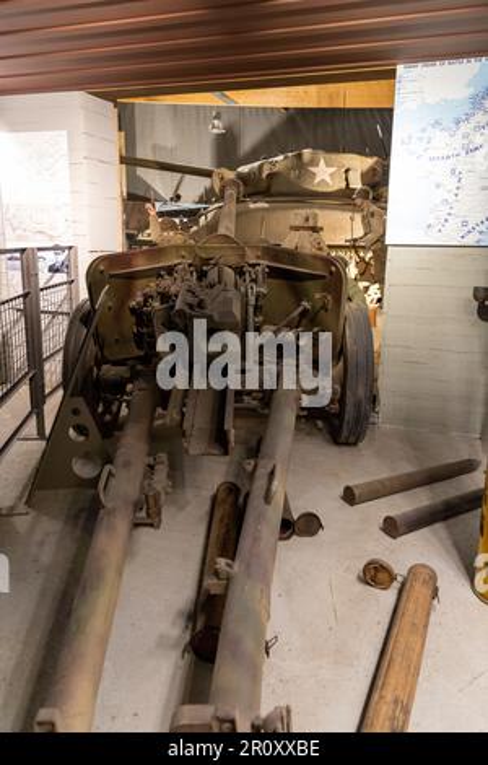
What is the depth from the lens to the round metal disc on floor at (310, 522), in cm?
297.9
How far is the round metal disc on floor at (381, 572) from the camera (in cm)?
261.5
